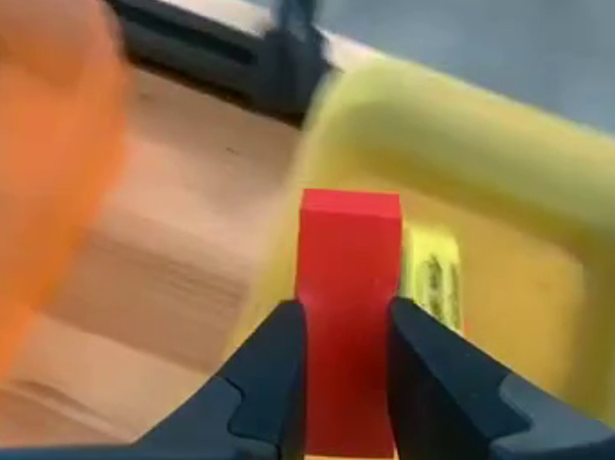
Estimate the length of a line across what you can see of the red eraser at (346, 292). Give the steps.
True size: about 4.6 cm
Endpoints: (340, 455), (351, 193)
Size in the image = sqrt((351 - 340)^2 + (455 - 193)^2) = 262 px
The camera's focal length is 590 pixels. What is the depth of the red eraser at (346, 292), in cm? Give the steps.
Depth = focal length * true size / size in the image = 590 * 4.6 / 262 = 10.4 cm
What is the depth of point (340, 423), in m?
0.102
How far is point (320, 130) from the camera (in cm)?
17.1
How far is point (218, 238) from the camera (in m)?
0.216
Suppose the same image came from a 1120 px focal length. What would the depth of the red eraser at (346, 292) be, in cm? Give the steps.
Depth = focal length * true size / size in the image = 1120 * 4.6 / 262 = 19.7 cm
